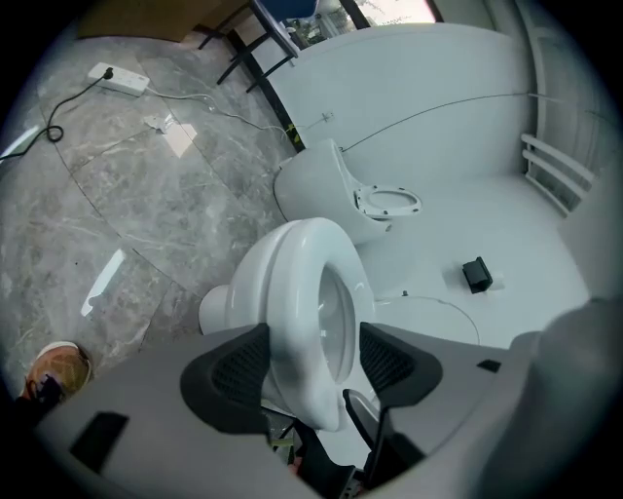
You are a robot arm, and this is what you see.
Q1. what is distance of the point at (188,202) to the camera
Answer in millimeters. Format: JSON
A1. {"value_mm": 371}

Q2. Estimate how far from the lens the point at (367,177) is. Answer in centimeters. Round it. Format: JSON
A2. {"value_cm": 137}

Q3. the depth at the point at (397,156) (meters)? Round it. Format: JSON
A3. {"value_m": 1.15}

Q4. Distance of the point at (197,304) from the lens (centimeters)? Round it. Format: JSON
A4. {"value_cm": 35}

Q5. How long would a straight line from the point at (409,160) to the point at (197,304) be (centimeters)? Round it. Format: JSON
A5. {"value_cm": 180}

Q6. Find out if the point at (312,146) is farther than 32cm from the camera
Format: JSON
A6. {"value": true}

